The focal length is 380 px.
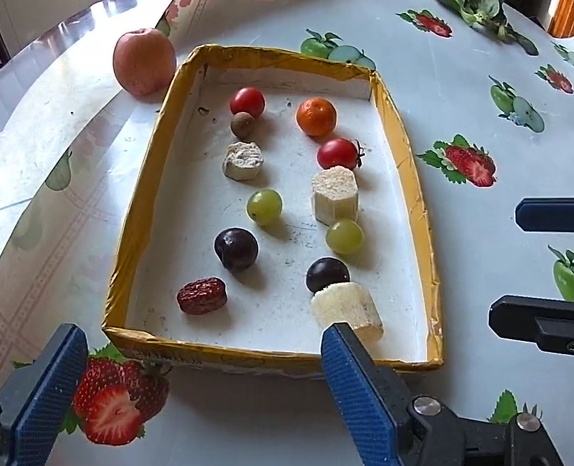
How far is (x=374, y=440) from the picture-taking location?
7.9 centimetres

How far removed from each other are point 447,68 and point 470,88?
0.131 ft

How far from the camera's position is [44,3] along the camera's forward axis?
0.926 meters

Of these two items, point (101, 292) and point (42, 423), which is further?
point (101, 292)

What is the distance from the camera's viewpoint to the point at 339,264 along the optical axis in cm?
23.8

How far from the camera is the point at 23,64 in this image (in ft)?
1.510

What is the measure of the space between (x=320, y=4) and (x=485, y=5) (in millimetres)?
320

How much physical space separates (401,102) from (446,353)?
0.275 metres

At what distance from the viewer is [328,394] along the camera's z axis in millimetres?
213

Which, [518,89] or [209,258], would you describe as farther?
[518,89]

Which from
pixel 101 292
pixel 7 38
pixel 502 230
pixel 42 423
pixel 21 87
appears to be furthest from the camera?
pixel 7 38

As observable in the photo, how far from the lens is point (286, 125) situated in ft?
1.130

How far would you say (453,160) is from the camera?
1.156ft

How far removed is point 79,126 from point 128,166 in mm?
134

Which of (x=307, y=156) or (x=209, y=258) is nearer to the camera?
(x=209, y=258)

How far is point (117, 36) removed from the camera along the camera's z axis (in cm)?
50.9

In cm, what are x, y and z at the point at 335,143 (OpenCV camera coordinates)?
(4.0, -7.0, 29.8)

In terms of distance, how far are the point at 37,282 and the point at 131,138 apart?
17.1cm

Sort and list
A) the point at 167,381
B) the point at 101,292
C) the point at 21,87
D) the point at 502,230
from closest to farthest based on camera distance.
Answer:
the point at 167,381 < the point at 101,292 < the point at 502,230 < the point at 21,87

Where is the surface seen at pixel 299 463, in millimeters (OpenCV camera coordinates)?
(13, 129, 188)

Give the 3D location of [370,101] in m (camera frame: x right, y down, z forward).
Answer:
(0.092, -0.136, 0.383)

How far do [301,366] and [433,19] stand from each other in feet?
1.774

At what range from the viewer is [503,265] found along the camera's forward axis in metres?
0.279
